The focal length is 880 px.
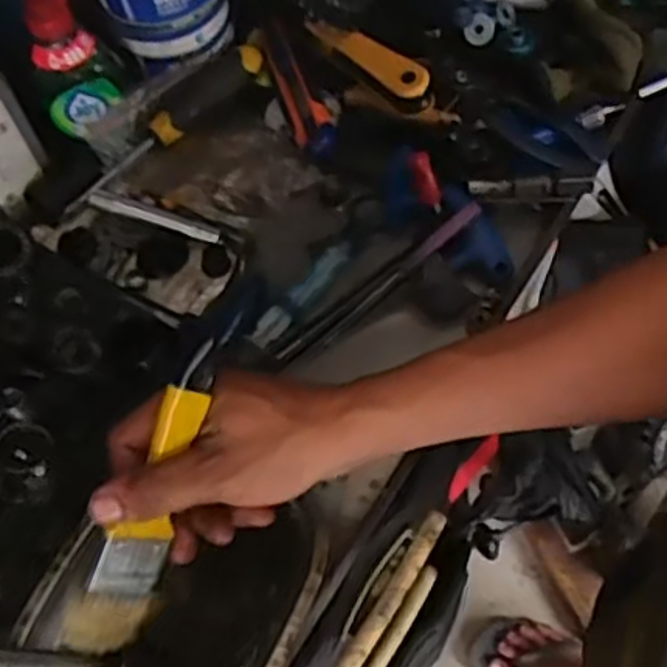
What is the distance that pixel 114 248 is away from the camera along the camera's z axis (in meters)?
0.694

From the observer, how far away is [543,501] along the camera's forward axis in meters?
1.026

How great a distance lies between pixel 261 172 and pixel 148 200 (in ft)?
0.299

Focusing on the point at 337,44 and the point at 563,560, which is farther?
the point at 563,560

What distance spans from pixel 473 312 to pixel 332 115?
8.33 inches

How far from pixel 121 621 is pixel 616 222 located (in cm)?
100.6

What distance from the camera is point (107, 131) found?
0.705 m

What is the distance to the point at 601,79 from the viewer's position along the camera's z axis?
675mm

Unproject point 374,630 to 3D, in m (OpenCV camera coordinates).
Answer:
(0.031, 0.215, 0.649)

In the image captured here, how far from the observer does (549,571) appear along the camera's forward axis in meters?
1.350

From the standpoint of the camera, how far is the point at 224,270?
26.91 inches

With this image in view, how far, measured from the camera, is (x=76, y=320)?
0.668 m

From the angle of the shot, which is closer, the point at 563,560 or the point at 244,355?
the point at 244,355

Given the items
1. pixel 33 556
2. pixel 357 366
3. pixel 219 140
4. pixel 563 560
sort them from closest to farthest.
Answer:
pixel 33 556
pixel 357 366
pixel 219 140
pixel 563 560

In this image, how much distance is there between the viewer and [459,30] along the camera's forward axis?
2.212 ft

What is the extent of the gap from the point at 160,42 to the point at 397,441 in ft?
1.336

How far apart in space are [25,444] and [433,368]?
32.8 centimetres

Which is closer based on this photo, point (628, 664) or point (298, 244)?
point (628, 664)

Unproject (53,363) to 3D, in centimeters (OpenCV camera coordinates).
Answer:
(-20.5, 2.1, 66.5)

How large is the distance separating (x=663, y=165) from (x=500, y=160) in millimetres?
647

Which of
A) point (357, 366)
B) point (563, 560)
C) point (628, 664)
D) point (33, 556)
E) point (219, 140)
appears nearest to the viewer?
point (628, 664)

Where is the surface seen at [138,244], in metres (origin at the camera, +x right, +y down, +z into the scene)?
(-0.150, -0.070, 0.692)

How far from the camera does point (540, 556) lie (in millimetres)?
1362
